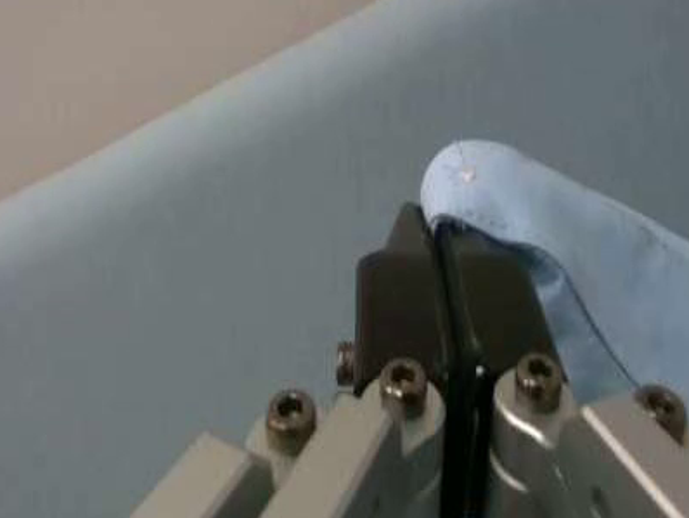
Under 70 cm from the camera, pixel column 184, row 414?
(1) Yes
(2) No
1
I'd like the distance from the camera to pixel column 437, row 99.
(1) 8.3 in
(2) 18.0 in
2
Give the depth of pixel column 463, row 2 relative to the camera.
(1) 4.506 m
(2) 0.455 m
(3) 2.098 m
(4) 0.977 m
2
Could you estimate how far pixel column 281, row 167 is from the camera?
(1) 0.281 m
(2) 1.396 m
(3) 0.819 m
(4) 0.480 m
4
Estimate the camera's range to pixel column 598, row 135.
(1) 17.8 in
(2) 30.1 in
1
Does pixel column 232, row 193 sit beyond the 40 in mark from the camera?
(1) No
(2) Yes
1
